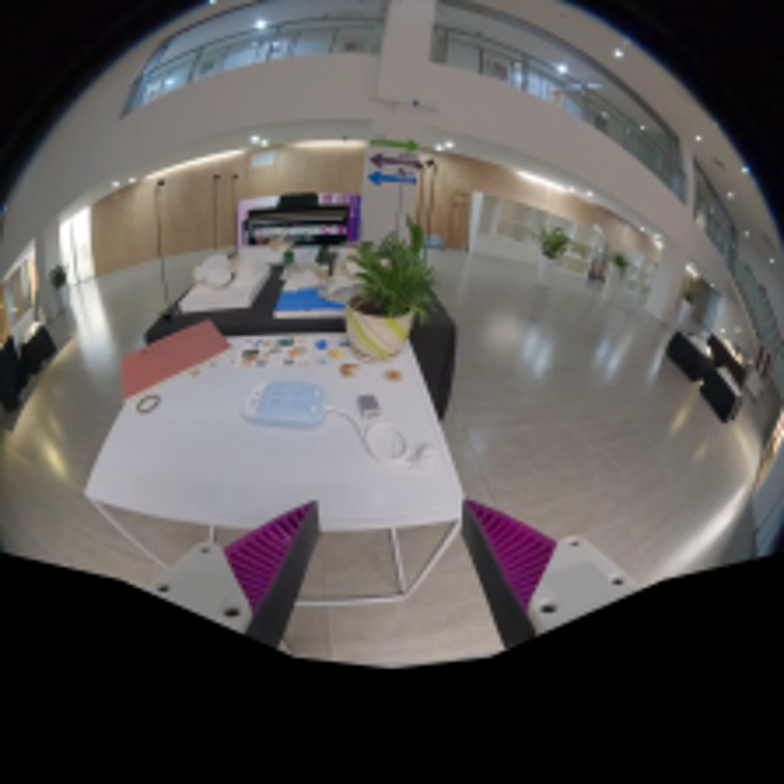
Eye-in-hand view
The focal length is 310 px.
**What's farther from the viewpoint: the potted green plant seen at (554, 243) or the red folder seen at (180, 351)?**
the potted green plant

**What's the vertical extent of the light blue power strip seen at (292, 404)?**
about 0.035 metres

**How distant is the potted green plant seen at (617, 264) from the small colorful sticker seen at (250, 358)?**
about 6.680 metres

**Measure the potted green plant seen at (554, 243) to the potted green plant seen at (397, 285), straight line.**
about 4.983 metres

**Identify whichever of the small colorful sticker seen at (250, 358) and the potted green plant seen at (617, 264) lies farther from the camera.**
the potted green plant

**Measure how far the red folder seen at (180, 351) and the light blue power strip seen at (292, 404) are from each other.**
about 0.489 metres

